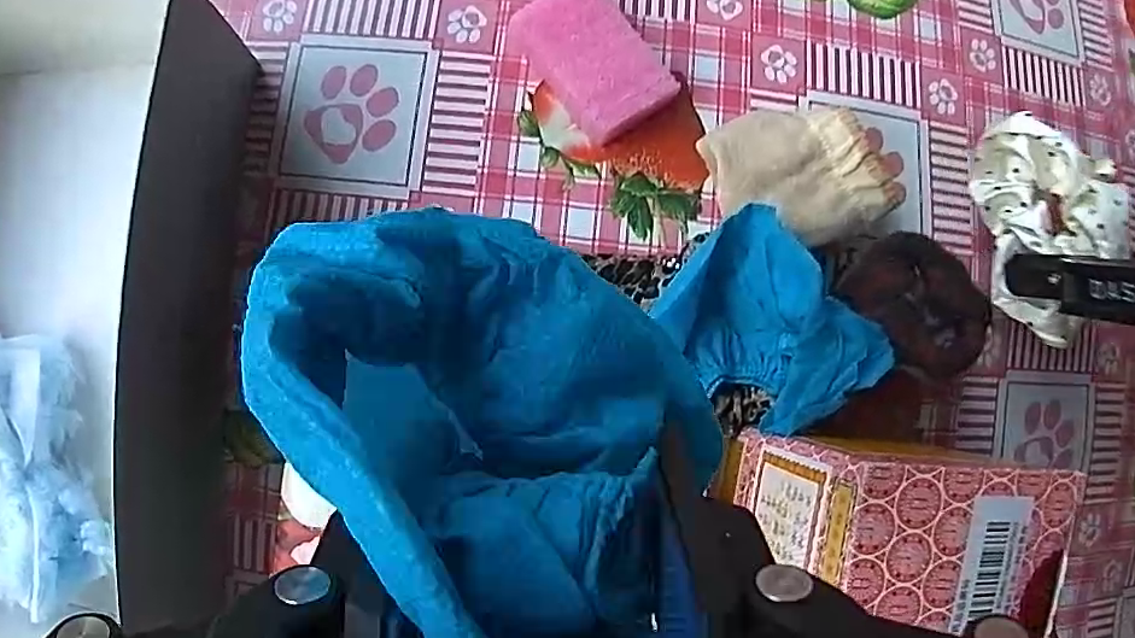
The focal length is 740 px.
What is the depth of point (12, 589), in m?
0.25
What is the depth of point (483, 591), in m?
0.08
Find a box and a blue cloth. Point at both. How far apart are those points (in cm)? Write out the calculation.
Box: pixel (33, 140), depth ≈ 31.5 cm
Blue cloth: pixel (750, 314), depth ≈ 26.1 cm
Gap across the image ≈ 34.9 cm
Depth gap = 31.5 - 26.1 = 5.4 cm
Straight-line distance = √(gap across the image² + depth gap²) = √(34.9² + 5.4²) = 35.3 cm
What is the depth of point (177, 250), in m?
0.26
